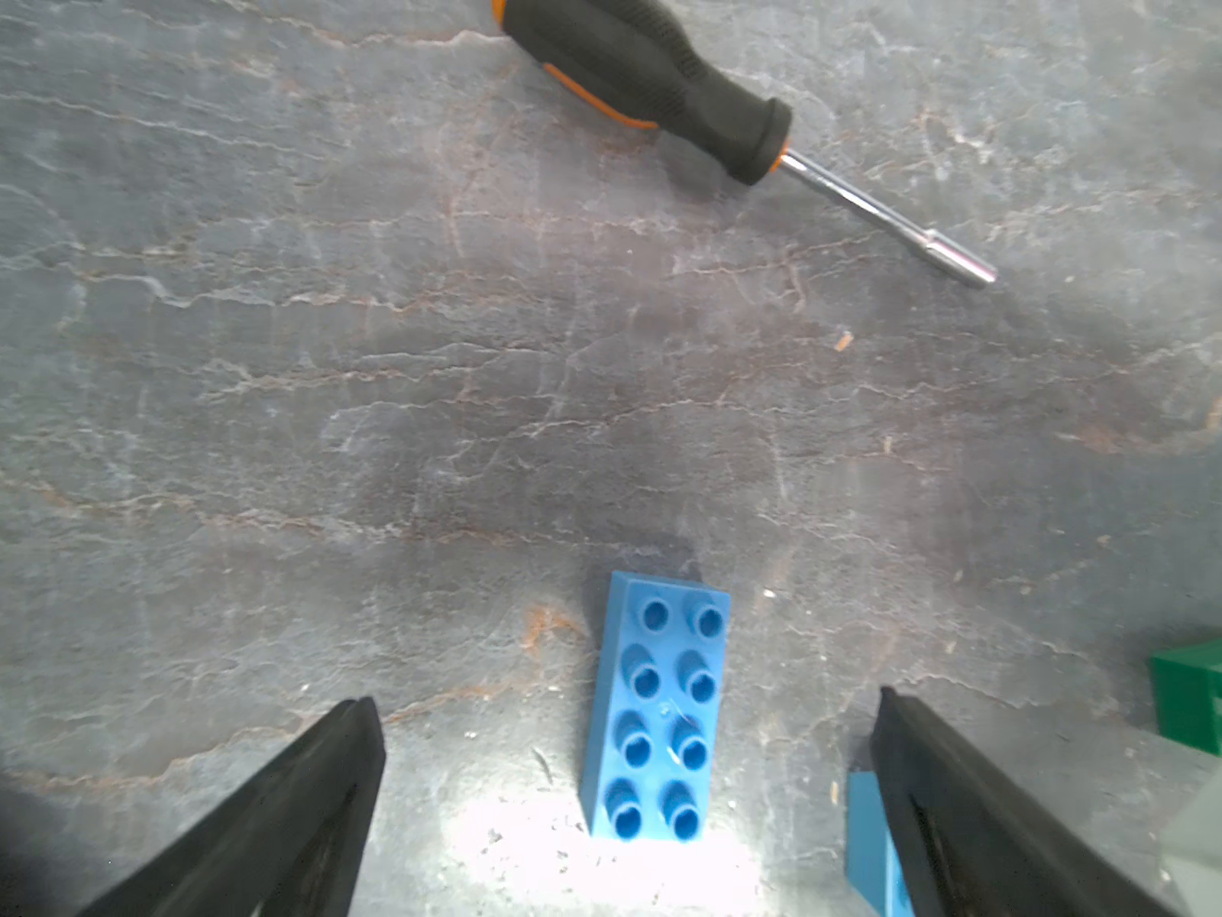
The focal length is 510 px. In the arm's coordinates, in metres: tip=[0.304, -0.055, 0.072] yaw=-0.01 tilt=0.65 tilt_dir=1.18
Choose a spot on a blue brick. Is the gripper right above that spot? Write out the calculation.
Blue brick: pixel (659, 676)
Where the gripper would land: (563, 656)
Gap right in the image ≈ 0.021 m
Gap up in the image ≈ -0.001 m
Image right, in the arm's axes = (cos(yaw), sin(yaw)) = (cos(-0.01), sin(-0.01)) = (1.000, -0.010)
Image up, in the arm's axes = (-sin(yaw), cos(yaw)) = (0.010, 1.000)
Move = gap right × image right + gap up × image up = 0.021 × (1.000, -0.010) + (-0.001) × (0.010, 1.000) = (0.021, -0.001) m
Goal = tip + move = (0.304, -0.055) + (0.021, -0.001) = (0.325, -0.056) m
Length of the move = √(0.021² + (-0.001)²) = 0.021 m
Lined up (within 0.02 m)? 0.021 ≥ 0.02, so no
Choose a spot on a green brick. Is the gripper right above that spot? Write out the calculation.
Green brick: pixel (1214, 685)
Where the gripper would land: (563, 656)
Gap right in the image ≈ 0.246 m
Gap up in the image ≈ -0.024 m
Image right, in the arm's axes = (cos(yaw), sin(yaw)) = (cos(-0.01), sin(-0.01)) = (1.000, -0.010)
Image up, in the arm's axes = (-sin(yaw), cos(yaw)) = (0.010, 1.000)
Move = gap right × image right + gap up × image up = 0.246 × (1.000, -0.010) + (-0.024) × (0.010, 1.000) = (0.246, -0.026) m
Goal = tip + move = (0.304, -0.055) + (0.246, -0.026) = (0.550, -0.081) m
Length of the move = √(0.246² + (-0.026)²) = 0.247 m
Lined up (within 0.02 m)? 0.247 ≥ 0.02, so no
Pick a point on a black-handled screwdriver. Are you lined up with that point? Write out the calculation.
Black-handled screwdriver: pixel (613, 49)
Where the gripper would land: (563, 656)
Gap right in the image ≈ 0.006 m
Gap up in the image ≈ 0.158 m
Image right, in the arm's axes = (cos(yaw), sin(yaw)) = (cos(-0.01), sin(-0.01)) = (1.000, -0.010)
Image up, in the arm's axes = (-sin(yaw), cos(yaw)) = (0.010, 1.000)
Move = gap right × image right + gap up × image up = 0.006 × (1.000, -0.010) + 0.158 × (0.010, 1.000) = (0.008, 0.158) m
Goal = tip + move = (0.304, -0.055) + (0.008, 0.158) = (0.312, 0.103) m
Length of the move = √(0.008² + 0.158²) = 0.158 m
Lined up (within 0.02 m)? 0.158 ≥ 0.02, so no
